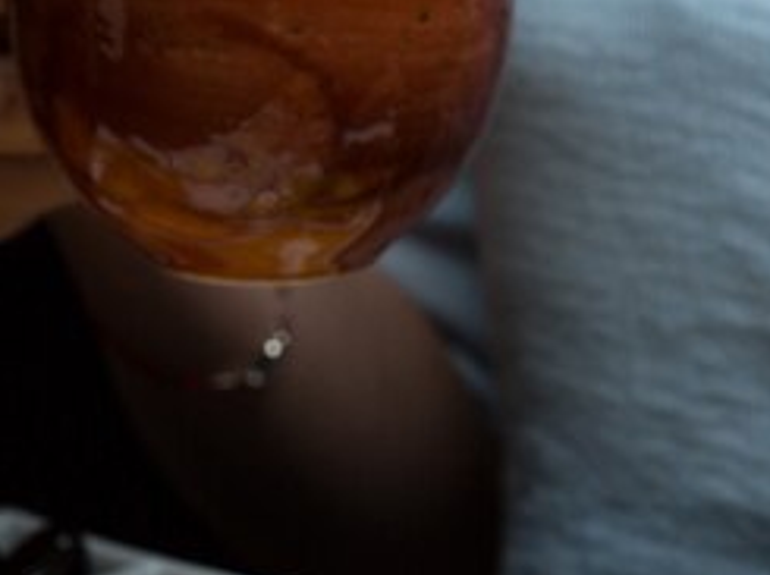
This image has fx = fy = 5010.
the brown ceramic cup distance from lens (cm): 88.0
